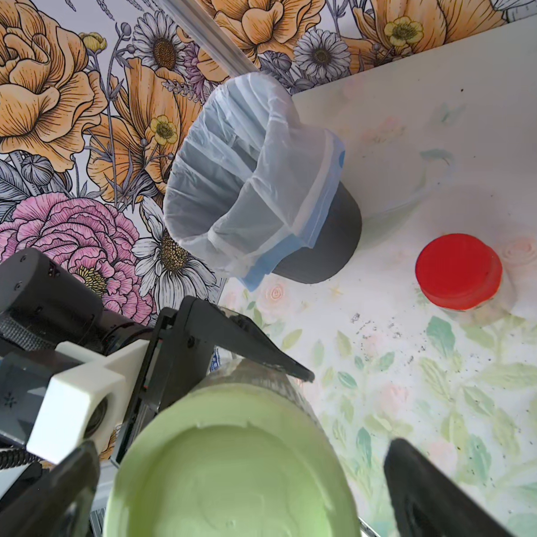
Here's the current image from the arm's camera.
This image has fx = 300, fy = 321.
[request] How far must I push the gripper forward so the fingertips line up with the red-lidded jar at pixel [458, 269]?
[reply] Still 20.9 centimetres.
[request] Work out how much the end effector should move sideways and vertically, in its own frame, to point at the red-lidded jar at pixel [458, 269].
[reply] Go 21.2 centimetres to the right and 3.5 centimetres down.
